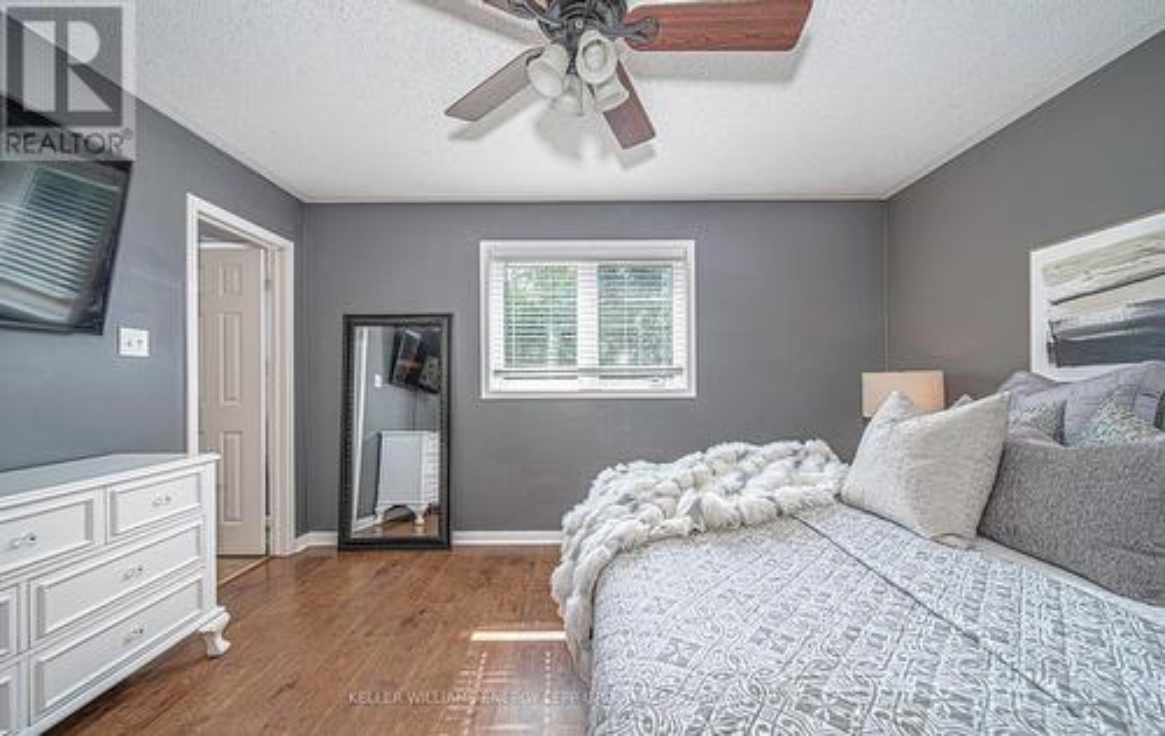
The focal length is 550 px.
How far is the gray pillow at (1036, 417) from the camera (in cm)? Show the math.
Endpoints: (1009, 419), (1061, 419)
Real size ≈ 17.3 cm
Size in the image = 1061 - 1009 = 52 px
Distance = focal length × real size / size in the image = 550 × 17.3 / 52 = 183.0 cm
